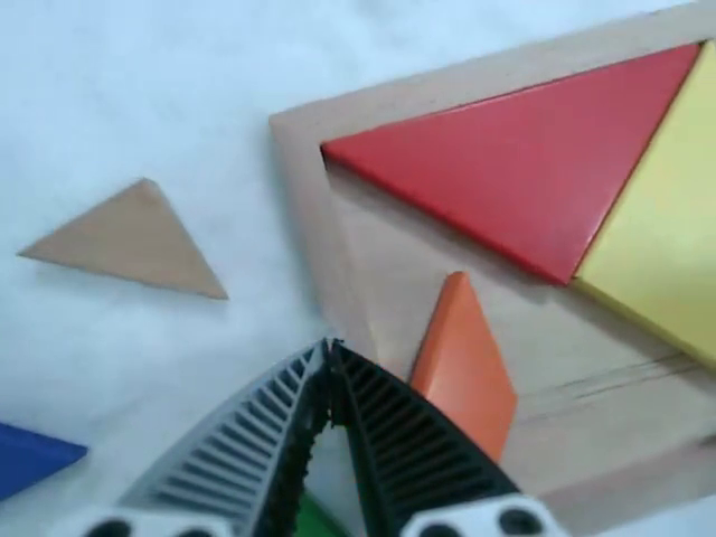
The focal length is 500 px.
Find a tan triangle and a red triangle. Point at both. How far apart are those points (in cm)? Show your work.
Tan triangle: pixel (130, 237), depth ≈ 11.7 cm
Red triangle: pixel (526, 168), depth ≈ 12.6 cm
Gap in the image plane ≈ 9.6 cm
Depth gap = 12.6 − 11.7 = 0.9 cm
Straight-line distance = √(gap in the image plane² + depth gap²) = √(9.6² + 0.9²) = 9.6 cm
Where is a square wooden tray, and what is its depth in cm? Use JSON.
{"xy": [615, 424], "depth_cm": 13.6}
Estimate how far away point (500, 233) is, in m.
0.127
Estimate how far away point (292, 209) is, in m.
0.127
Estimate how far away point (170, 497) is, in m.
0.081
